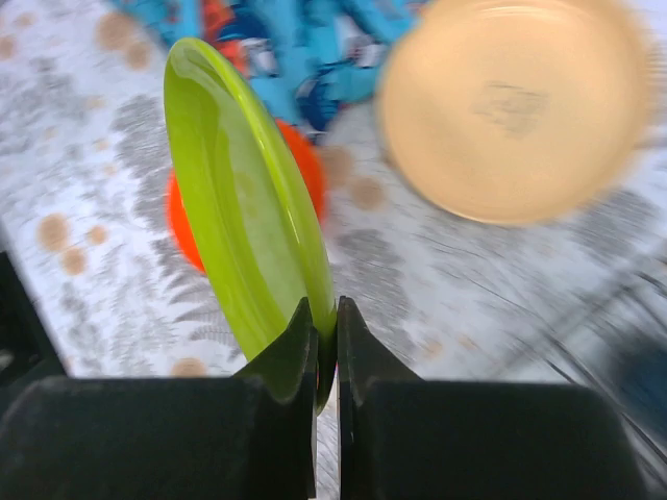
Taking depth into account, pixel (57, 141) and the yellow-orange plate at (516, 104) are 45.2cm apart.
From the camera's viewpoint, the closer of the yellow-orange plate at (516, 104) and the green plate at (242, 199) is the green plate.
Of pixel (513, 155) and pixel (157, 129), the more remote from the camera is pixel (157, 129).
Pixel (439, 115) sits 34.9cm from the camera.
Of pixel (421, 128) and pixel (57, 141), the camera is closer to pixel (421, 128).
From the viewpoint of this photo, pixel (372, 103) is 36.6cm away.
